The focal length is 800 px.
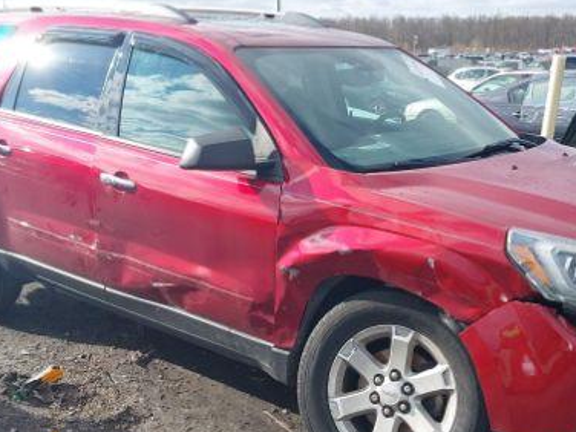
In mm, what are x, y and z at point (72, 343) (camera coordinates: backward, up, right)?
(-4873, -773, -1295)

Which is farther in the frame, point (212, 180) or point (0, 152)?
point (0, 152)

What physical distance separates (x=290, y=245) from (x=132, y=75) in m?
1.43

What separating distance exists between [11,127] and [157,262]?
55.8 inches

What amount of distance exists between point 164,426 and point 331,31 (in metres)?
2.41

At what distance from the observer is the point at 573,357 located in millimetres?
2602

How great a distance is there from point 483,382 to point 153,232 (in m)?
1.80

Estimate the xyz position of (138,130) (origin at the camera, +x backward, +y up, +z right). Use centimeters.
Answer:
(-405, 42, -74)

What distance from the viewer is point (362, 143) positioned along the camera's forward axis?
3.55 metres

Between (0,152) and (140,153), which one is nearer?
(140,153)

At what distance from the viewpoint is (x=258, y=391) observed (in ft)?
13.7

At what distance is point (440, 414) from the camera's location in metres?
3.00

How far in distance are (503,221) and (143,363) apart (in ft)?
8.08

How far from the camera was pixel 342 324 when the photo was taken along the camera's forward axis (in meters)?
3.15

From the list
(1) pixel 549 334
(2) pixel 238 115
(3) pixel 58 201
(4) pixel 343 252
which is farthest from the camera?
(3) pixel 58 201

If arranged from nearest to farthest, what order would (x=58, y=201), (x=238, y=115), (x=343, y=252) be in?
(x=343, y=252)
(x=238, y=115)
(x=58, y=201)

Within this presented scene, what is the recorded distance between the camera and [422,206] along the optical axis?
3.00 meters

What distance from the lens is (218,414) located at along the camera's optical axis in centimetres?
392

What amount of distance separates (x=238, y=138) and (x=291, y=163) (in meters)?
0.24

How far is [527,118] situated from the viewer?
408 inches

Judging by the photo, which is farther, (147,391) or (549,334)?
(147,391)

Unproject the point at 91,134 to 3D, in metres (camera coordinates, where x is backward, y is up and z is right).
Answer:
(-4.25, 0.42, -1.02)

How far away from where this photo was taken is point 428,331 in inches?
115
